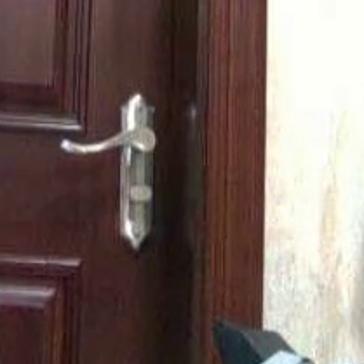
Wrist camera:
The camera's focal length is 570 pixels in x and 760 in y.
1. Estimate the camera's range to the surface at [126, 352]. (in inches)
Maybe 29.1 in.
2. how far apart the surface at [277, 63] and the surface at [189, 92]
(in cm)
Around 10.4 cm.
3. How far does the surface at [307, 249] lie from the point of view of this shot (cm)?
About 70.5 cm.
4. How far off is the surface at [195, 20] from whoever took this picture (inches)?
About 27.8 in.
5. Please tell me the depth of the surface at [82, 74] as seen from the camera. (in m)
Estimated at 0.739 m.
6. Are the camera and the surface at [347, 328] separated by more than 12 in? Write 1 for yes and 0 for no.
1
